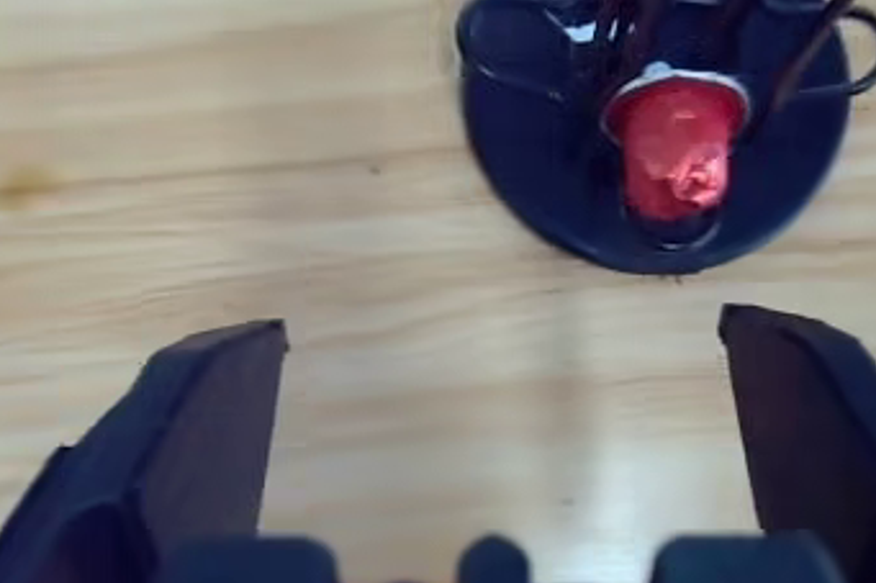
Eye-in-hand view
**Which lies at a shorter distance from the camera: the black capsule stand at (x=535, y=199) or the red capsule at (x=676, y=152)? Tell me briefly.**
The closer one is the red capsule.

**Edge to edge, how wide is the red capsule at (x=676, y=152)? Tell me briefly.**
My estimate is 31 mm.

